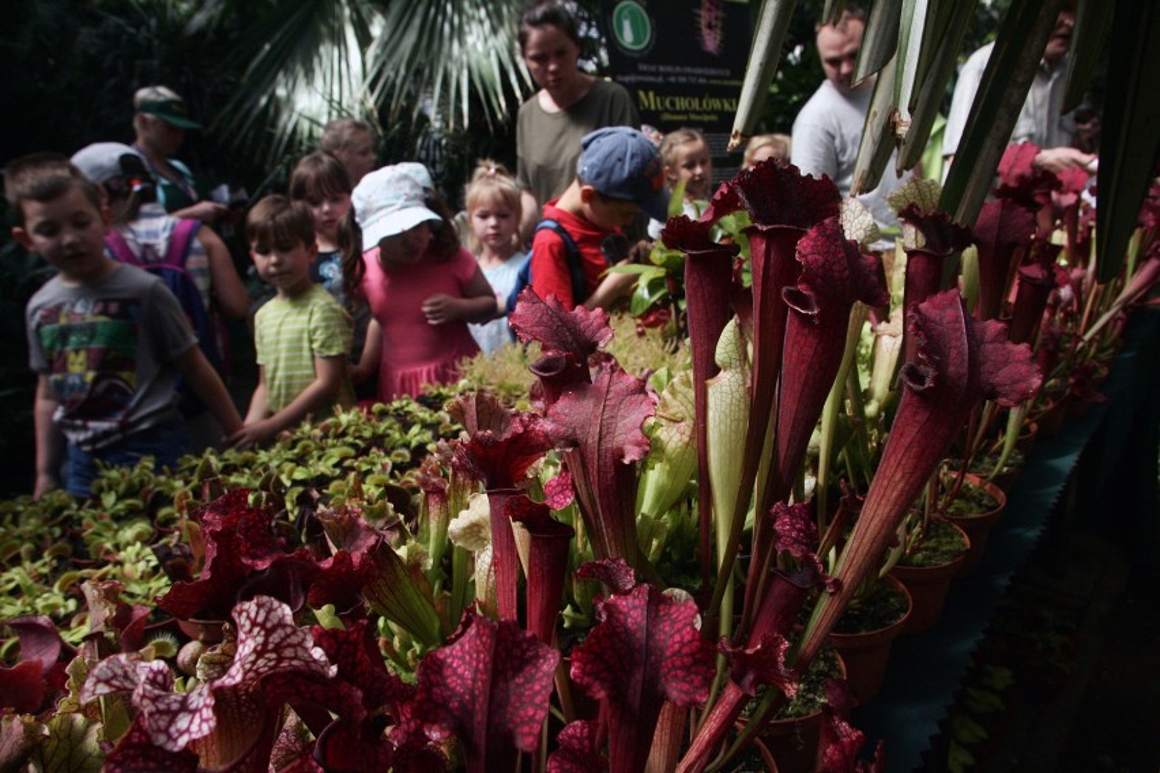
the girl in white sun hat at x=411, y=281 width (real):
1.1 feet
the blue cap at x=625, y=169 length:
0.8 feet
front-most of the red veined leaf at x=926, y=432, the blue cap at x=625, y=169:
the red veined leaf
